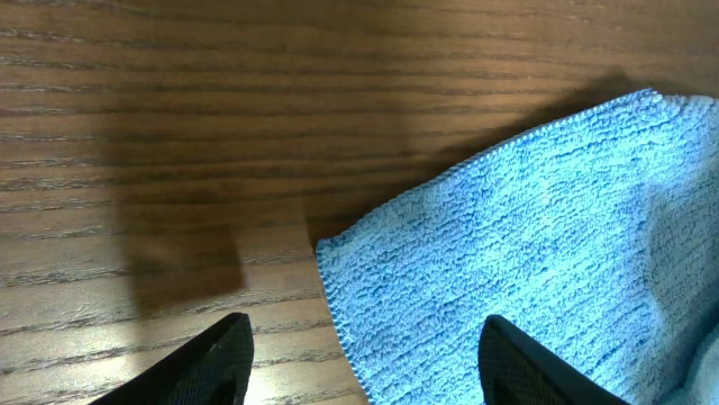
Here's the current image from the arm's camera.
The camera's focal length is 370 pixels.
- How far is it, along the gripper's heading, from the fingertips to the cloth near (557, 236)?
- Around 57mm to go.
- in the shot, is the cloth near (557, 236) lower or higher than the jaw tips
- In the shot, the cloth near (557, 236) appears higher than the jaw tips.
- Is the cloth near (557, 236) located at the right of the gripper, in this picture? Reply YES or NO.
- YES
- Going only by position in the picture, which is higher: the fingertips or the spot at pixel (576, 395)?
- The fingertips are higher in the picture.
